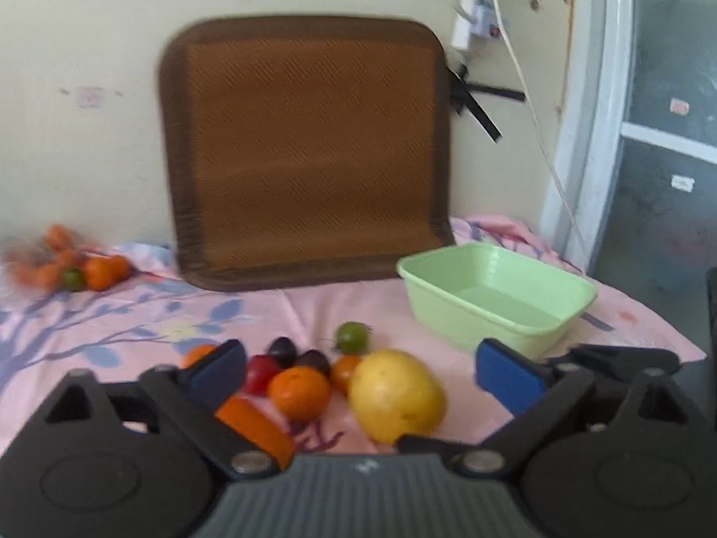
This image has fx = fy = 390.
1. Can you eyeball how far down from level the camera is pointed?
23°
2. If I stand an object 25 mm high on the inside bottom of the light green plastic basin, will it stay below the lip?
yep
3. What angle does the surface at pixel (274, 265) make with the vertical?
82°
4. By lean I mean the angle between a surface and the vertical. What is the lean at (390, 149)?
2°
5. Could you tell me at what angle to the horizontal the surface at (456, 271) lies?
72°
